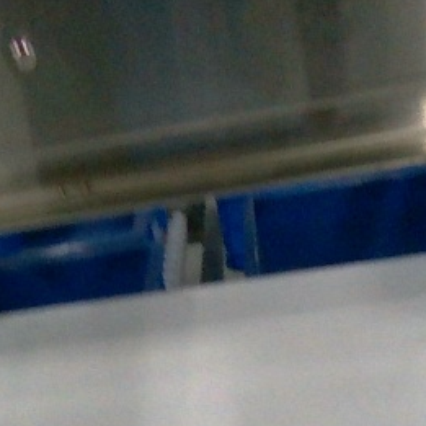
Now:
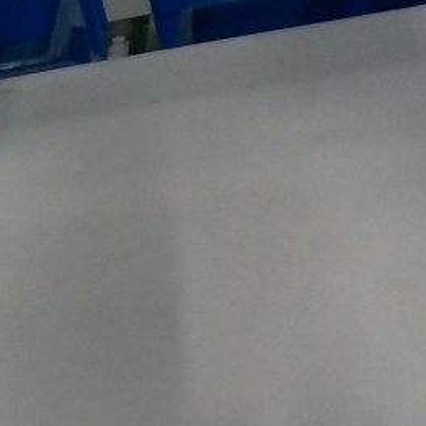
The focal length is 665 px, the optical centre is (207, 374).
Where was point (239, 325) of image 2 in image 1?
out of view
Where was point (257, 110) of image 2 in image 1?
[383, 331]
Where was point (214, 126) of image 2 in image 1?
[355, 341]
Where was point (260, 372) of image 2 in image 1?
out of view
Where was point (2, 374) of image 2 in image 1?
out of view
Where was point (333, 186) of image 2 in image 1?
out of view
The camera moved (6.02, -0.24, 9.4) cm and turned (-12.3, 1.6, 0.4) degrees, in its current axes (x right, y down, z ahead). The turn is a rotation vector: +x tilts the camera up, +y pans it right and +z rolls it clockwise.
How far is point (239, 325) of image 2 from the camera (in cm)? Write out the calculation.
Same point in image 1: out of view, so can't triangulate
Depth: about 17.7 cm
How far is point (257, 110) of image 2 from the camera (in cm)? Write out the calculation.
Same point in image 1: (383, 331)
Lens distortion: small
With the camera's turn undone = (383, 331) rotated by (12.3, -1.6, -0.4) degrees = (369, 183)
Parallax in x = 369 - 257 = 112 px
Pixels from centre = 369 - 207 = 162 px
Depth = (focal length * move right - pixels from centre * move ahead) / parallax = (665 * 6.02 - 162 * 9.4) / 112 = (4003.3 - 1522.8) / 112 = 2480.5 / 112 = 22.1 cm
